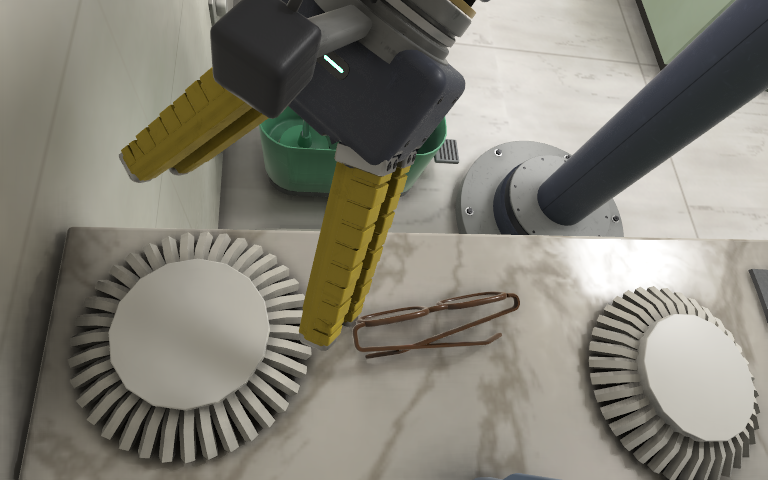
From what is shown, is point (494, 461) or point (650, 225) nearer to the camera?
point (494, 461)

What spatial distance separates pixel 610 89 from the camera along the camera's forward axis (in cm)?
178.2

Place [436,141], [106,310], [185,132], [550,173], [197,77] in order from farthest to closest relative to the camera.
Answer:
[550,173] → [436,141] → [197,77] → [106,310] → [185,132]

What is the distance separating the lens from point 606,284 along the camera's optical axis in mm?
432

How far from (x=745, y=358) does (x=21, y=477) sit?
57.3 centimetres

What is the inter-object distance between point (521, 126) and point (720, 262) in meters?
1.232

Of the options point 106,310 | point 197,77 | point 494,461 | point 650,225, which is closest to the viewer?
point 106,310

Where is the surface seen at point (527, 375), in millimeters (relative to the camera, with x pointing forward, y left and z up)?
(383, -116, -110)

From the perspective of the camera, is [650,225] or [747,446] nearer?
[747,446]

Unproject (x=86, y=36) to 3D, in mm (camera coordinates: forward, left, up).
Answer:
(397, 249, 171)

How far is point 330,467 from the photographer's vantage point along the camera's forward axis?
0.329m

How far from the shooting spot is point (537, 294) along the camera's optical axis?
1.356 feet

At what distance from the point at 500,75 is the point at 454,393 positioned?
1.546 metres

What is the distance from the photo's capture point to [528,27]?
1.818 metres

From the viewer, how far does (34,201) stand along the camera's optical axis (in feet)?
1.039

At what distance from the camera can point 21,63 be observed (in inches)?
11.74

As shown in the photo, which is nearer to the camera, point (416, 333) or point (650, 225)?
point (416, 333)

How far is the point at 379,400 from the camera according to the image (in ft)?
1.155

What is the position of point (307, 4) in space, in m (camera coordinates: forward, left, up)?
(0.200, 0.032, 0.100)

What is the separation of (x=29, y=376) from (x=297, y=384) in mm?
175

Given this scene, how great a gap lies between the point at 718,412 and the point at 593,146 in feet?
2.798

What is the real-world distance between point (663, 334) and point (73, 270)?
1.499ft

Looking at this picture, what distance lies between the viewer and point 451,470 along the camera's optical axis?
34.4cm
